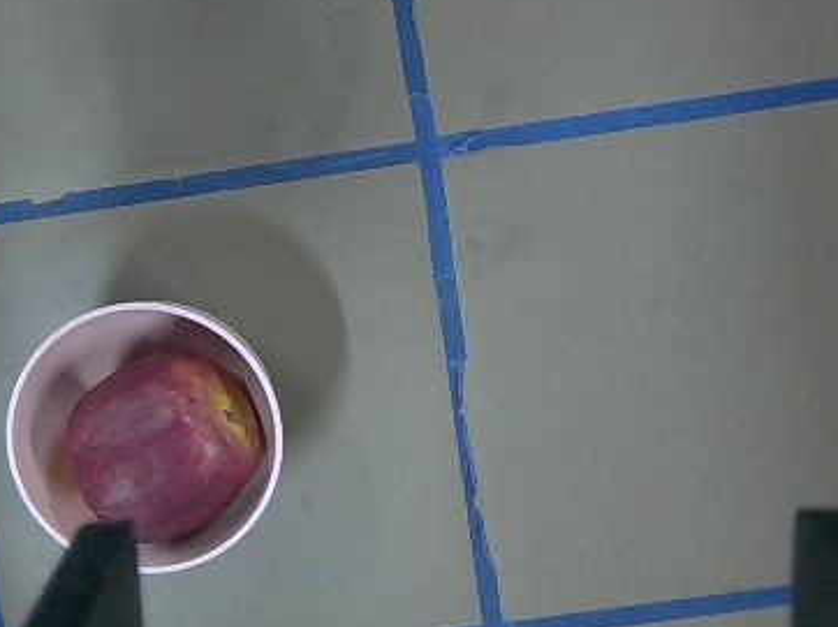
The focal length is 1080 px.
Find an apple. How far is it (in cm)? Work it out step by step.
Position in the image: (167, 445)
Edges: (87, 500), (244, 386)
Apparent span = √((244 − 87)² + (500 − 386)²) = 194 px
True span ≈ 8.3 cm
Depth = focal length × true span ÷ apparent span = 1080 × 8.3 ÷ 194 = 46.2 cm
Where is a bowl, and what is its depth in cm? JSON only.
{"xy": [100, 341], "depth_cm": 50.4}
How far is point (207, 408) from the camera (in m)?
0.473
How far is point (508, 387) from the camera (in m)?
0.514
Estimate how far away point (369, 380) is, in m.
0.517
